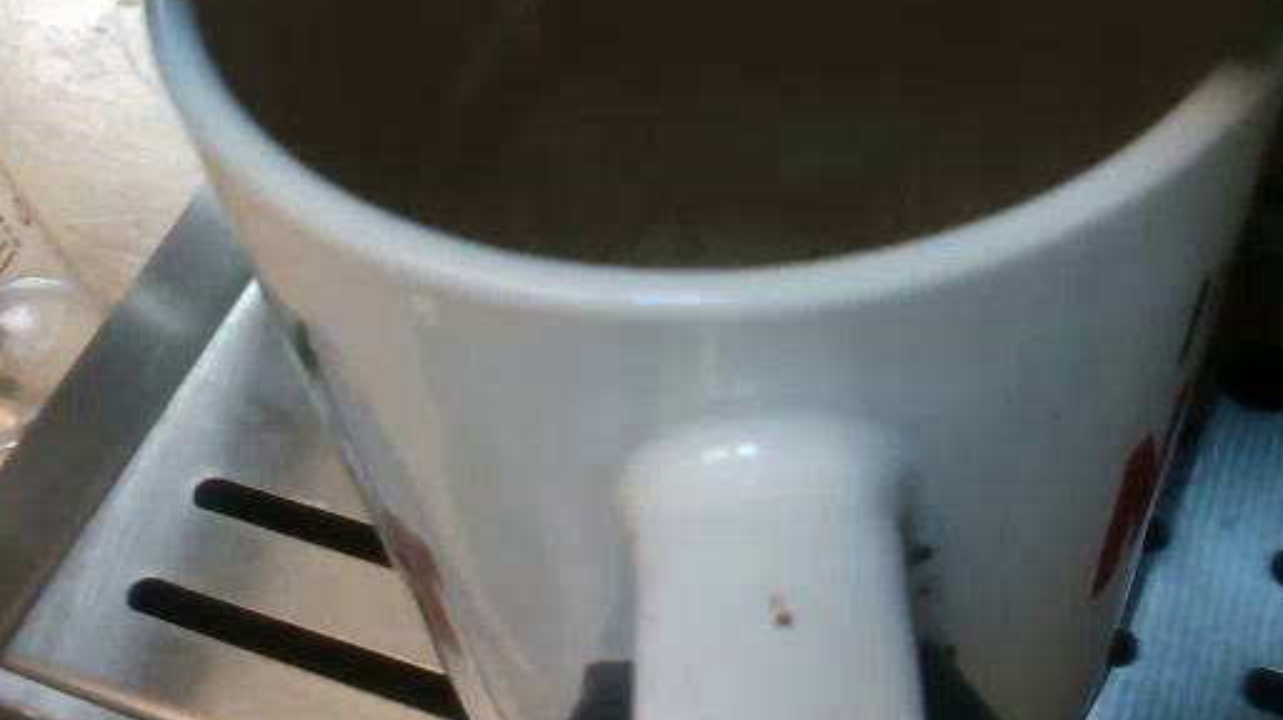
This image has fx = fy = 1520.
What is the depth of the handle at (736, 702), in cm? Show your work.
True span: about 1.6 cm
Endpoints: (633, 705), (918, 699)
Span in pixels = sqrt((918 - 633)^2 + (705 - 699)^2) = 285 px
Distance from the camera = focal length * true span / span in pixels = 1520 * 1.6 / 285 = 8.5 cm
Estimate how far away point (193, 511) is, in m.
0.209
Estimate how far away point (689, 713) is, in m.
0.083
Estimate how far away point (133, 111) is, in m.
0.336
